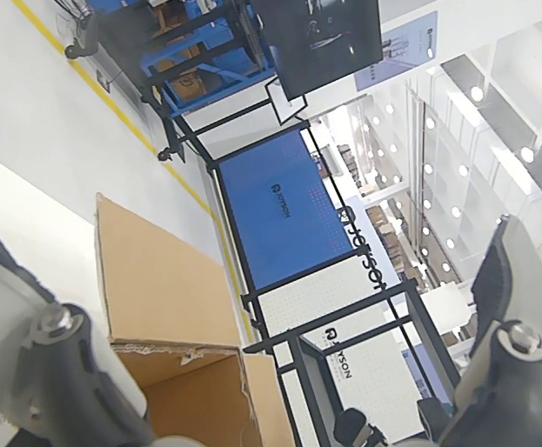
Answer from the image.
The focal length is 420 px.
Please verify whether the lens is less than 1000 mm from point column 230, row 431. Yes or no? yes
Which is farther away in this picture, point column 253, row 117 or point column 491, row 170? point column 491, row 170
Tell me how far into the scene point column 270, row 344 sits, measured from the camera. Give it in millimeters. Roughly is fine. 1106 mm
